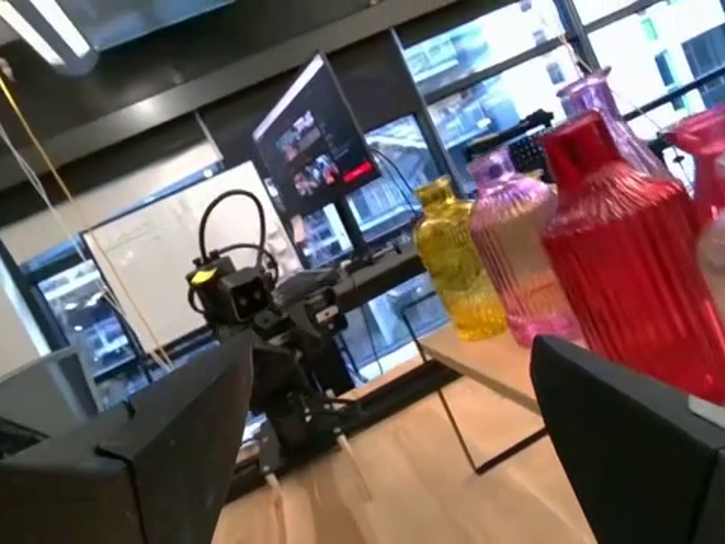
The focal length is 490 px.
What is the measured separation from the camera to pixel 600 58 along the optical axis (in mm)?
3788

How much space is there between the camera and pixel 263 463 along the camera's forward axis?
2.222ft

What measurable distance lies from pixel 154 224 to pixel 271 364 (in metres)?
3.069

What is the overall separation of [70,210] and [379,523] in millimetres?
3486

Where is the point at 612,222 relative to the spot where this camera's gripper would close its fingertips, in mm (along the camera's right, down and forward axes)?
(91, -38, 87)

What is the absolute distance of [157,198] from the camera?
3300 millimetres

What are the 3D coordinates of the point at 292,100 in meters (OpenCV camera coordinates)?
(-0.191, -0.464, 1.321)

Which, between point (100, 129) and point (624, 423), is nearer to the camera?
point (624, 423)

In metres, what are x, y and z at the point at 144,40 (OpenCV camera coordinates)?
(-1.483, -1.573, 3.257)

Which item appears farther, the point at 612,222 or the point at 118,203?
the point at 118,203

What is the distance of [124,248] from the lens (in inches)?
126.55

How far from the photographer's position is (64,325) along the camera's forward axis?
3254mm

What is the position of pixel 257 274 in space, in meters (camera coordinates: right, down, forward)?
(-0.116, 0.003, 0.538)

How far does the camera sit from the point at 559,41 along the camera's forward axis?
3731mm

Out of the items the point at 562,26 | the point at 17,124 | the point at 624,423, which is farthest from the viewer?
the point at 562,26

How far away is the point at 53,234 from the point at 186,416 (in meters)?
3.788

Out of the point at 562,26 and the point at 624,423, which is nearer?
the point at 624,423

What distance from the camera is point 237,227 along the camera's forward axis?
3.277 meters

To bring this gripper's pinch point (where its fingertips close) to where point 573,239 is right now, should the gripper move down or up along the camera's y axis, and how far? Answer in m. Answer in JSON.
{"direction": "up", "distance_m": 0.032}

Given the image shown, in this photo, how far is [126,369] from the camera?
3317 mm

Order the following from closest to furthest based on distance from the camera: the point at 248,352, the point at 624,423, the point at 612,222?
1. the point at 624,423
2. the point at 248,352
3. the point at 612,222

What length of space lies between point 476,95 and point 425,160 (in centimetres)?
62.5

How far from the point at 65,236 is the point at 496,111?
3.179m

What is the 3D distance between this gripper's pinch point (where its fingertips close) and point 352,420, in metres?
0.629

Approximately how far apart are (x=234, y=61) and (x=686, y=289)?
11.936 feet

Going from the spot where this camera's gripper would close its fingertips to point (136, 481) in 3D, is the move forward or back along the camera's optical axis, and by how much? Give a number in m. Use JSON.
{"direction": "back", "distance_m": 0.051}

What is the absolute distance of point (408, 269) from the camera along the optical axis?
1151 millimetres
